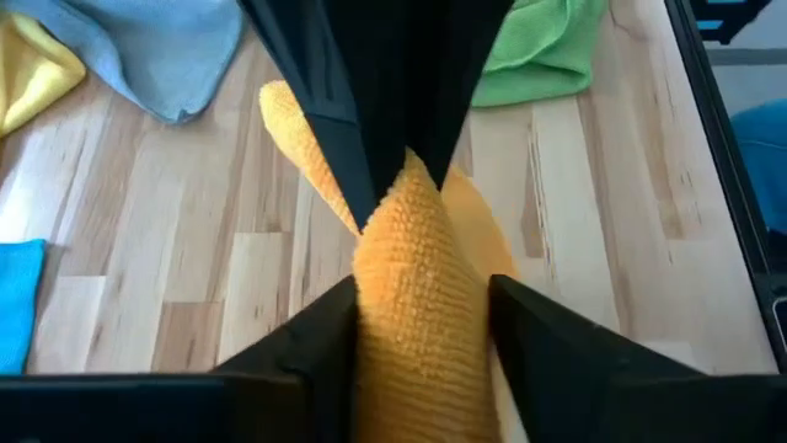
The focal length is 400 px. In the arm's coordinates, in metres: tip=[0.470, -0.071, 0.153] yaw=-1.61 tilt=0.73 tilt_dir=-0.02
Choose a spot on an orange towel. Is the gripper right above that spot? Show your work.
Orange towel: at (418, 295)
Spot straight below the gripper: (433, 294)
Gap right in the image ≈ -0.005 m
Gap up in the image ≈ -0.004 m
Image right, in the arm's axes = (cos(yaw), sin(yaw)) = (cos(-1.61), sin(-1.61)) = (-0.039, -0.999)
Image up, in the arm's axes = (-sin(yaw), cos(yaw)) = (0.999, -0.039)
Move = gap right × image right + gap up × image up = -0.005 × (-0.039, -0.999) + (-0.004) × (0.999, -0.039) = (-0.004, 0.005) m
New position = tip + move = (0.470, -0.071) + (-0.004, 0.005) = (0.466, -0.066) m
Length of the move = √((-0.004)² + 0.005²) = 0.006 m
Lined up (within 0.02 m)? 0.006 < 0.02, so yes
